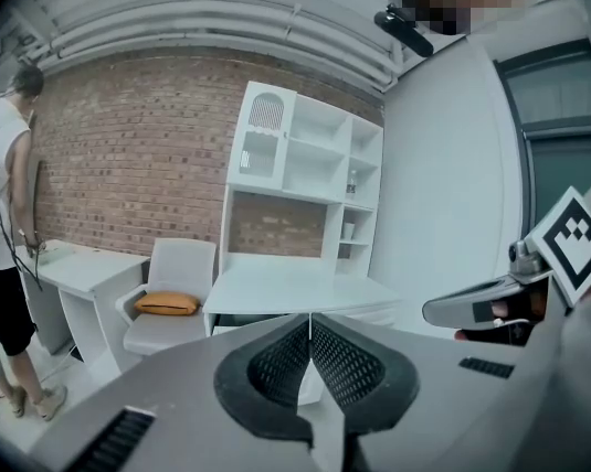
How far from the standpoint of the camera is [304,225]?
1.290m

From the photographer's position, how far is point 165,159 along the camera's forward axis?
95.6 centimetres

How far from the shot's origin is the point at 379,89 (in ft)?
3.930

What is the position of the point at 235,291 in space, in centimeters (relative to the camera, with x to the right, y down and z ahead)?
(-26.5, 24.6, 70.7)

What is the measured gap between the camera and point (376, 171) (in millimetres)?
1092

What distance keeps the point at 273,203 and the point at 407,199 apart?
3.473 feet

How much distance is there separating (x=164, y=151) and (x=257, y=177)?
2.569 ft

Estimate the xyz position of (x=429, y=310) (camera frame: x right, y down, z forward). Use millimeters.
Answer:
(134, 77, 132)

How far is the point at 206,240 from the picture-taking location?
3.628 feet

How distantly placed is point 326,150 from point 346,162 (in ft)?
0.495

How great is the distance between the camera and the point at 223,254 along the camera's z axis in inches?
35.50

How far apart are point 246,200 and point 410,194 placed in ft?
4.109

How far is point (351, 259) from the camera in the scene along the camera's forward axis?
1282mm

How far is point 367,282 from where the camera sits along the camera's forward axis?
3.264 feet

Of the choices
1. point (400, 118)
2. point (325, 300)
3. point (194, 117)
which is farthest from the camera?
point (400, 118)

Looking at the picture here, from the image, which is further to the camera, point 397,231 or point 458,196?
point 397,231

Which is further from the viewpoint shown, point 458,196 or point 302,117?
point 302,117

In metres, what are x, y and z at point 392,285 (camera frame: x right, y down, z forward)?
(0.799, 0.413, 1.226)

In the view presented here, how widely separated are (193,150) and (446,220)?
5.845ft

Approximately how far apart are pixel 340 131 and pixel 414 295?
1325 mm

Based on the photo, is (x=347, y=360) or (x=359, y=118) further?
(x=359, y=118)

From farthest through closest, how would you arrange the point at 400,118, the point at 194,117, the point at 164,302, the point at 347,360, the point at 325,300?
the point at 400,118
the point at 194,117
the point at 164,302
the point at 325,300
the point at 347,360

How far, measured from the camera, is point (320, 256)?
1357 mm
